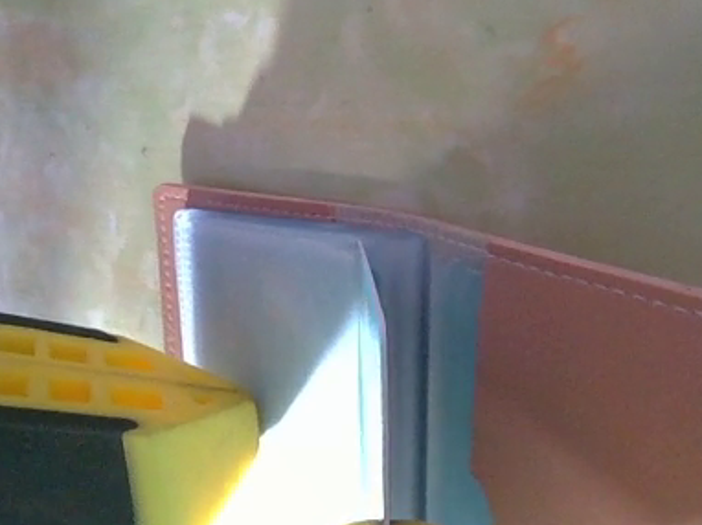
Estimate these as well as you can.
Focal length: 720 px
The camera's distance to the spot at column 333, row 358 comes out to 14.1 cm.
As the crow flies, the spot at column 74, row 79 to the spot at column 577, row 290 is 16.0 cm.
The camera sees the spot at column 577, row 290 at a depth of 11.2 cm.
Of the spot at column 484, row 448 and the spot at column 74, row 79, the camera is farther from the spot at column 74, row 79.
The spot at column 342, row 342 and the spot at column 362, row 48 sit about 5.6 cm from each other.
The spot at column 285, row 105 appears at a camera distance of 15.4 cm.
